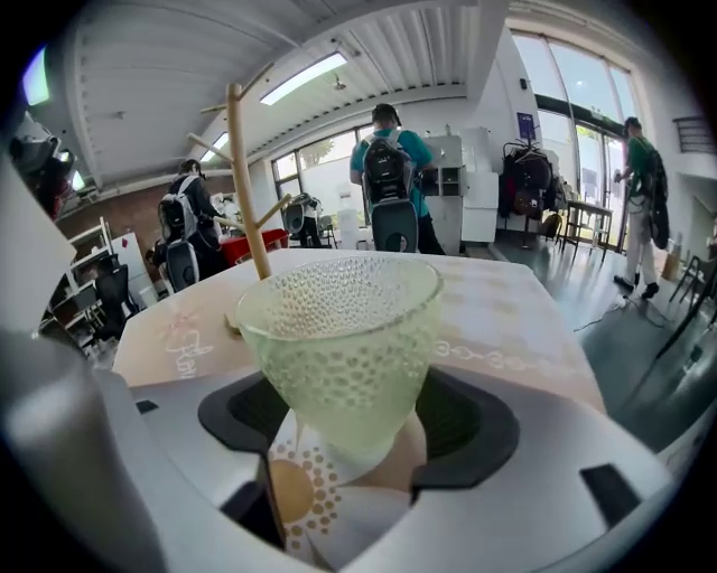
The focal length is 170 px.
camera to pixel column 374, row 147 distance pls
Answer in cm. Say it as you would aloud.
Ninety-three centimetres
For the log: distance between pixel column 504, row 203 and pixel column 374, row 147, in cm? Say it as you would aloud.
Two hundred thirty-six centimetres
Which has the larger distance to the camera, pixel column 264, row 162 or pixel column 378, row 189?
Pixel column 264, row 162
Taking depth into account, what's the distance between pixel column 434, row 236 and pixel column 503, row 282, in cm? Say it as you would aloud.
One hundred thirteen centimetres
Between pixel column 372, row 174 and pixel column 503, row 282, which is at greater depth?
Pixel column 372, row 174
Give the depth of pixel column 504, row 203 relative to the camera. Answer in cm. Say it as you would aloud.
One hundred ninety-three centimetres
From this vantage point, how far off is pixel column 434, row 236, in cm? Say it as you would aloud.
One hundred twenty-four centimetres
